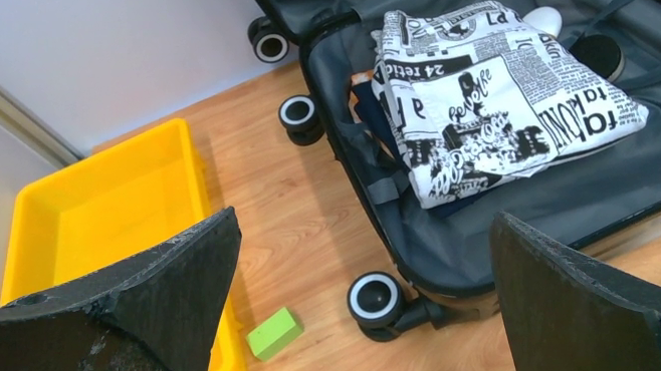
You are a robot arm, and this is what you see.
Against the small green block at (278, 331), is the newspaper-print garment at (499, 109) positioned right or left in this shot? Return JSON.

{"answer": "right"}

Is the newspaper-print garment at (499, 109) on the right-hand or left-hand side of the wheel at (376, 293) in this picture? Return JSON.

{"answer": "right"}

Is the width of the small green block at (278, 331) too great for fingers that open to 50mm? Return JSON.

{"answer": false}

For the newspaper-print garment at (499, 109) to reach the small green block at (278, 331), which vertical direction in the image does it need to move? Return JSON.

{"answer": "down"}

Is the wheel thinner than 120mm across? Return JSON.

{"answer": true}

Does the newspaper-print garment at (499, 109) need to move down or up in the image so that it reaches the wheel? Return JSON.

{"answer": "down"}

